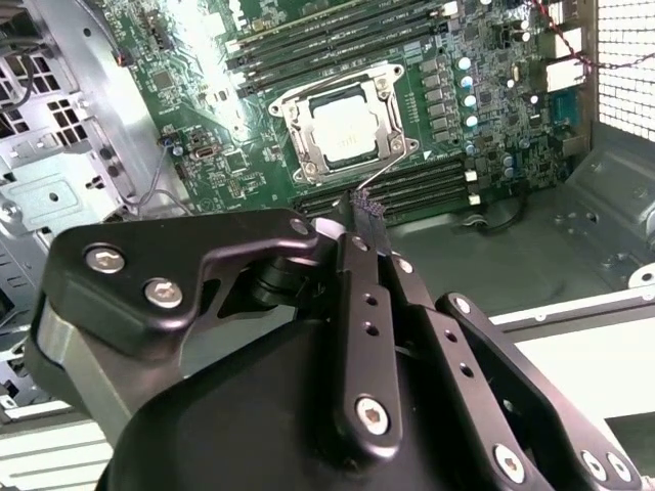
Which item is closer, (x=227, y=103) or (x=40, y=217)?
(x=40, y=217)

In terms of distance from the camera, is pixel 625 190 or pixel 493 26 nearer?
pixel 625 190

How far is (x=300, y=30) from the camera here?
27.9 cm

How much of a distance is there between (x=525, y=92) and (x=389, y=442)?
29.9 cm

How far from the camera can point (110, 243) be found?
79 millimetres

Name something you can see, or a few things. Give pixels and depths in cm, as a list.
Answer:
- thin metal lever rod (378, 173): 31.7 cm
- flat square silver-grey cpu (340, 125): 30.2 cm

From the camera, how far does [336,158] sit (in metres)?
0.314

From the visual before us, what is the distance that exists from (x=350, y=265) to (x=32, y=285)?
0.290 m

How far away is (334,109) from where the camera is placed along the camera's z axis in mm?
297

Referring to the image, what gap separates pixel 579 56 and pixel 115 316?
0.298m

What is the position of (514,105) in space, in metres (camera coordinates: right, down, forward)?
(0.138, -0.100, 0.296)

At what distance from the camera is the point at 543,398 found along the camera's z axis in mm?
91

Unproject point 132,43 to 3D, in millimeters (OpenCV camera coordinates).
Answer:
(-141, -144, 291)

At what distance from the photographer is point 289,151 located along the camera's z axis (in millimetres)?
322

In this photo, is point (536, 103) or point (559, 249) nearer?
point (559, 249)

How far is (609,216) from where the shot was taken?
226 millimetres

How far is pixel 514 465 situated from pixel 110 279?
7.6cm

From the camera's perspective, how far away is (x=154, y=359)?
0.073 meters
